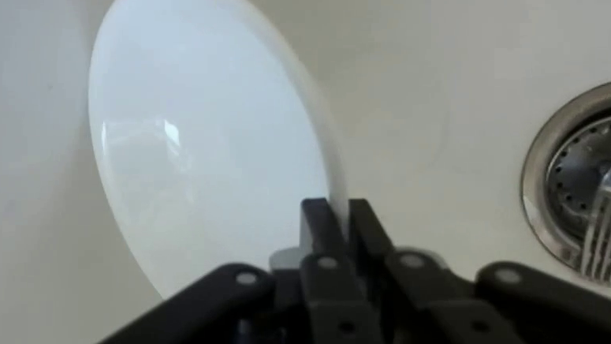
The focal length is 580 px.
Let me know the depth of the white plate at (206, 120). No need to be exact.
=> 19 cm
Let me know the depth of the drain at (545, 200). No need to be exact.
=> 34 cm
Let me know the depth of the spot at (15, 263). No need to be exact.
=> 36 cm
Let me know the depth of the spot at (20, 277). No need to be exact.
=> 36 cm
